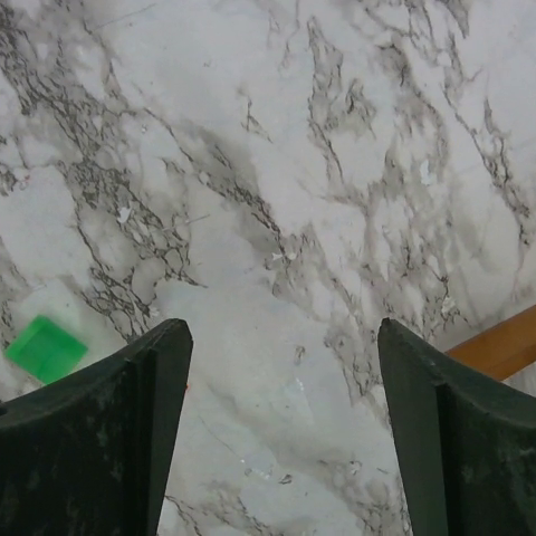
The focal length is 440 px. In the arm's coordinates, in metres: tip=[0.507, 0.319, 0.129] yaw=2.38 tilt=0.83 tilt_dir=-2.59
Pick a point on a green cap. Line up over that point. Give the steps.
Green cap: pixel (44, 347)
Spot straight below the gripper: (241, 292)
Error right in the picture ≈ -0.102 m
Error up in the picture ≈ -0.022 m
Picture right, in the arm's axes = (cos(yaw), sin(yaw)) = (cos(2.38), sin(2.38)) = (-0.724, 0.690)
Picture up, in the arm's axes = (-sin(yaw), cos(yaw)) = (-0.690, -0.724)
Move = error right × picture right + error up × picture up = -0.102 × (-0.724, 0.690) + (-0.022) × (-0.690, -0.724) = (0.089, -0.054) m
New position = tip + move = (0.507, 0.319) + (0.089, -0.054) = (0.596, 0.265) m
Distance to move = √(0.089² + (-0.054)²) = 0.104 m
Lined up before the move (within 0.02 m)? 0.104 ≥ 0.02, so no
